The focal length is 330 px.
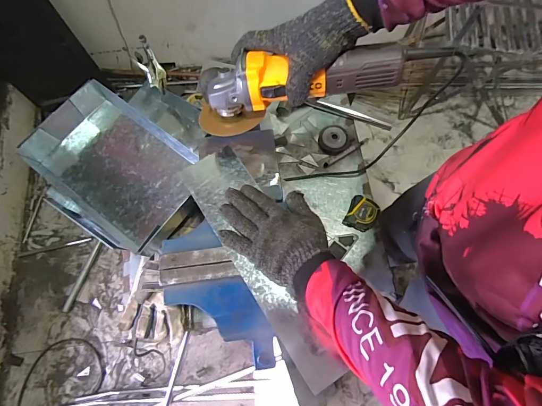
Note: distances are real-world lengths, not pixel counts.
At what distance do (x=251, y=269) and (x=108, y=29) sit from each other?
1.295 meters

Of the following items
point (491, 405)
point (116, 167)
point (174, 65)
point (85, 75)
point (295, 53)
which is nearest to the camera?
point (491, 405)

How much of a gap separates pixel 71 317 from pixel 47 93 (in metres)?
0.935

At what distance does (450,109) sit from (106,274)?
1.615 metres

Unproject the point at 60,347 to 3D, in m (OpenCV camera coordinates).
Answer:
(-0.754, 0.519, 1.173)

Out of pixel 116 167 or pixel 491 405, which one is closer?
pixel 491 405

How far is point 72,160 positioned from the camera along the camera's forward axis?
2.618 ft

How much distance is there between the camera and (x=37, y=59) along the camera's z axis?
117.5 centimetres

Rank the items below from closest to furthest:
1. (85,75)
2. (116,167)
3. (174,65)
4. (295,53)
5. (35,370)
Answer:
(295,53)
(116,167)
(35,370)
(85,75)
(174,65)

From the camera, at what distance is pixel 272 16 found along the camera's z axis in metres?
1.350

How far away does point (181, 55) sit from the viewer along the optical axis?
4.950ft

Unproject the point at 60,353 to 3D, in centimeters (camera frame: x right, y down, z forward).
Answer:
(-75.3, 53.6, 116.8)

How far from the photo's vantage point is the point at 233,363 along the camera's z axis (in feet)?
3.884

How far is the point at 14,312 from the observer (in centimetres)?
119.7

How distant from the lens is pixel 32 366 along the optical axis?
114.3cm

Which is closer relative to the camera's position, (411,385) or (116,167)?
(411,385)

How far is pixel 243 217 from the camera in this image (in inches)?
19.53

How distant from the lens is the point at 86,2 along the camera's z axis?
1189mm

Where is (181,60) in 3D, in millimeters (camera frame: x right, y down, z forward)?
(-420, -669, 1533)

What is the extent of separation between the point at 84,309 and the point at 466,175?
1323 millimetres

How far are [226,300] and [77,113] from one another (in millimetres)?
586

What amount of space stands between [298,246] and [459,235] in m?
0.191

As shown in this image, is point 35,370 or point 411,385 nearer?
point 411,385
